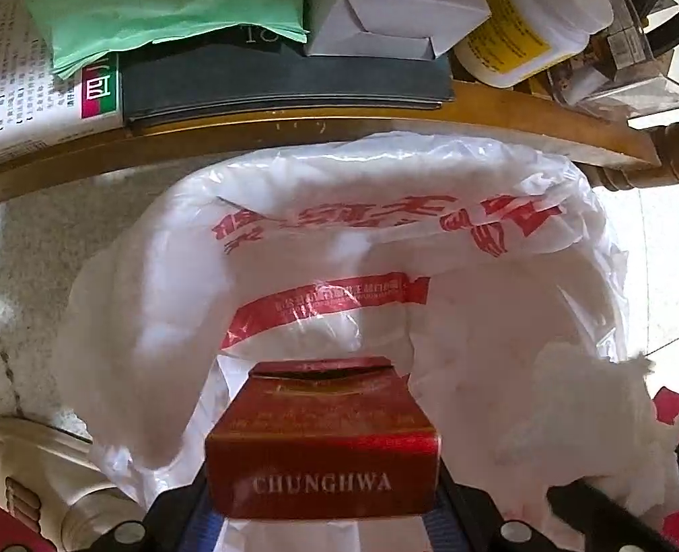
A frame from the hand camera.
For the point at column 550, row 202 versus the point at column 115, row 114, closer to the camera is the point at column 115, row 114.
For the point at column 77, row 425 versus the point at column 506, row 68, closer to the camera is the point at column 506, row 68.
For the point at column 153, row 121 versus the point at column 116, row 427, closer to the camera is the point at column 116, row 427.
